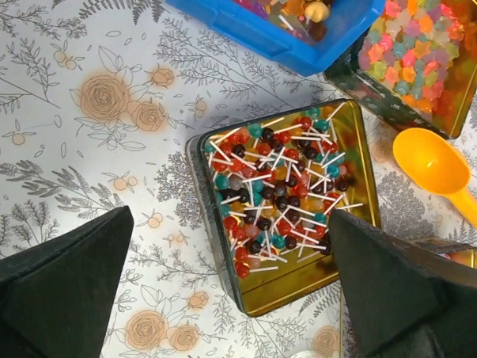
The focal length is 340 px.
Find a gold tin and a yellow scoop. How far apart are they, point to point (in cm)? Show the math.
Gold tin: pixel (271, 288), depth ≈ 33.8 cm
Yellow scoop: pixel (434, 164), depth ≈ 41.5 cm
Difference in the image plane ≈ 24.4 cm
Depth difference = 41.5 - 33.8 = 7.7 cm
Straight-line distance = √(difference in the image plane² + depth difference²) = √(24.4² + 7.7²) = 25.6 cm
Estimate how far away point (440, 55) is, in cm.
42.6
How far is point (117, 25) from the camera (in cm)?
29.9
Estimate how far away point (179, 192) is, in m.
0.328
